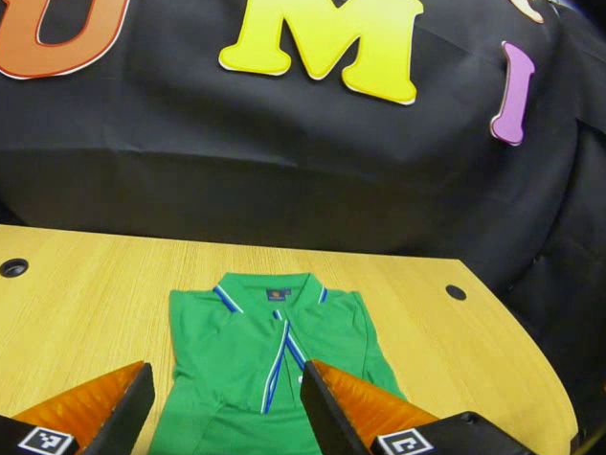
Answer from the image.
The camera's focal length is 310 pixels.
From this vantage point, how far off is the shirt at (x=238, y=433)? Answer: 21.1 cm
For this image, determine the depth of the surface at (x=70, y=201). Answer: 41.4 cm
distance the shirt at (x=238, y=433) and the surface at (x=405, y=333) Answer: 28.9 cm
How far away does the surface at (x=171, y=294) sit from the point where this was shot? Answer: 36.4 cm
